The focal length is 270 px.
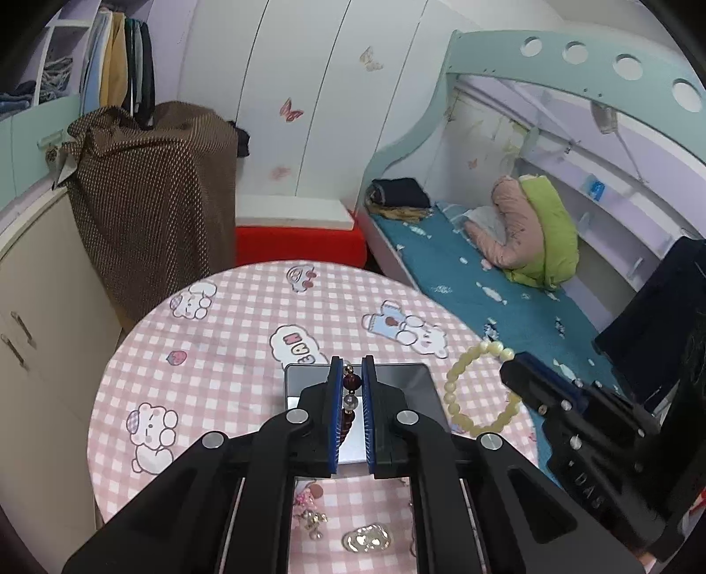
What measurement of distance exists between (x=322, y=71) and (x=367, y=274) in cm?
126.1

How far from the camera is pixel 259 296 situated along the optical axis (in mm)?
388

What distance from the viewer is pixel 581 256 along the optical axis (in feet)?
4.247

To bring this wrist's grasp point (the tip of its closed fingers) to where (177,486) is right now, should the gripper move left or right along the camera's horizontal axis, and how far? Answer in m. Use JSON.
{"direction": "left", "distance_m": 0.043}

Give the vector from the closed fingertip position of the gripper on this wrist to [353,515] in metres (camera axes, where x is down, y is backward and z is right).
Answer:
(0.172, -0.067, -0.001)

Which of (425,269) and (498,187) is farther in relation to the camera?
(498,187)

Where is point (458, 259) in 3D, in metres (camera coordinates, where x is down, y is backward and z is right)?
(-0.185, -1.299, 0.521)

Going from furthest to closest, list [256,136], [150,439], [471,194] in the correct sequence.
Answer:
[471,194] > [256,136] > [150,439]

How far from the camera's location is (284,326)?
0.359 metres

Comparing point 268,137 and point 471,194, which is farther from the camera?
point 471,194

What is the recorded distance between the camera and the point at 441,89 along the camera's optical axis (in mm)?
1202

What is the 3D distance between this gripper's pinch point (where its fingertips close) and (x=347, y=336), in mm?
243

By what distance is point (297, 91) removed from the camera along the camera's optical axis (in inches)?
43.15

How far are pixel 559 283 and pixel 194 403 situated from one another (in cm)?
169.8

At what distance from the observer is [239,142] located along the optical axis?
105.1 centimetres

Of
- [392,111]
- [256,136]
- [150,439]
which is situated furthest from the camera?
[392,111]

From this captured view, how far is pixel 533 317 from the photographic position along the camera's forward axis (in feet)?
3.579

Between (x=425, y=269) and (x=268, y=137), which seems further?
(x=268, y=137)

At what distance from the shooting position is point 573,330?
1107 millimetres

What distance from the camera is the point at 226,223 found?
1002mm

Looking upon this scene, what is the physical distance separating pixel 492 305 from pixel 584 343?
2.122 feet

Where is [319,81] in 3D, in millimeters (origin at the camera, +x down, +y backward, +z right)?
(-1110, -1083, -183)

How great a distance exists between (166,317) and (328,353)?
233mm

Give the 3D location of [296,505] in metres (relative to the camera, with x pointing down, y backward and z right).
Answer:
(0.191, -0.192, -0.053)

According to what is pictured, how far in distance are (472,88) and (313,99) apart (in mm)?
983

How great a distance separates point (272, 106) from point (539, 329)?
1.697 metres

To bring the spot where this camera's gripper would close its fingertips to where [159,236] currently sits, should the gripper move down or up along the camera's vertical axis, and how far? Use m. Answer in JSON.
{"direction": "up", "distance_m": 0.212}
